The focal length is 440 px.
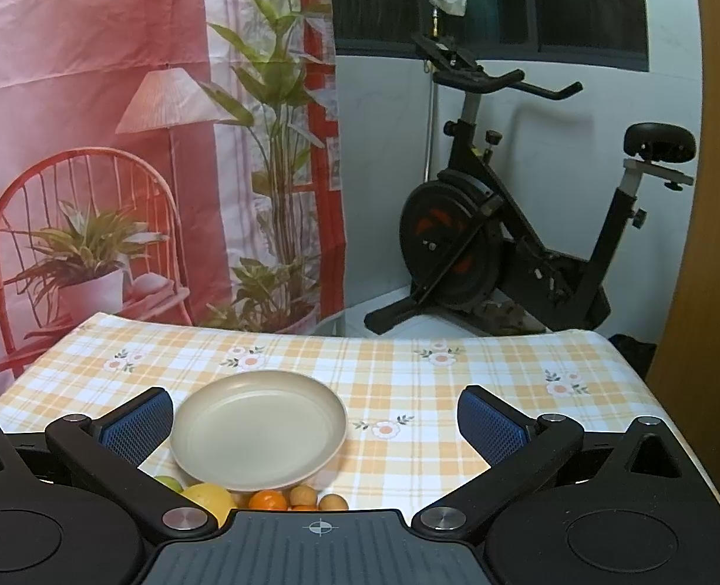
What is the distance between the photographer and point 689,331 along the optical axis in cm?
66.3

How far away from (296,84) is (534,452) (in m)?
1.062

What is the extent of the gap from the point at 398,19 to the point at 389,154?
25.73 inches

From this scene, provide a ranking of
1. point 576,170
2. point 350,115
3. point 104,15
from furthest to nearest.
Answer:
point 350,115 > point 576,170 > point 104,15

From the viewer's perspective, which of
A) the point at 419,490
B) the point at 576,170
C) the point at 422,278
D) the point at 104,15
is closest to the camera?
the point at 419,490

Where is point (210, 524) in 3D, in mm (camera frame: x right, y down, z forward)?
(-21, 34, 55)

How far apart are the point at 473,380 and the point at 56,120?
2.587ft

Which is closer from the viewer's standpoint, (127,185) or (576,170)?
(127,185)

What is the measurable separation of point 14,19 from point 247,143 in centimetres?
58.4

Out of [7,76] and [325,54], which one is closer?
[7,76]

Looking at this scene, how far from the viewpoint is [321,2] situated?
0.946 meters

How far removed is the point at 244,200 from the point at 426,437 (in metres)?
0.711

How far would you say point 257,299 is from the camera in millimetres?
1077

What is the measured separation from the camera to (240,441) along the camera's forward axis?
450 millimetres

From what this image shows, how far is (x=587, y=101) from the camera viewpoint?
120.6cm

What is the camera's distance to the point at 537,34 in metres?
1.355

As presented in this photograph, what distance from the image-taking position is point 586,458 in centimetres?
8.2

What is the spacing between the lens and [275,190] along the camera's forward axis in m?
1.027

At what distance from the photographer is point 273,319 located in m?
1.135

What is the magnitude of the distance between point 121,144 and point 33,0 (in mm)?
343

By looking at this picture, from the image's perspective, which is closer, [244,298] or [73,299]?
[73,299]

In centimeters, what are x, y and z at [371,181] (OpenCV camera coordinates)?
(4.8, -43.1, 167.0)

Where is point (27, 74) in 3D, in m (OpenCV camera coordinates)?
(-0.550, -0.372, 0.509)
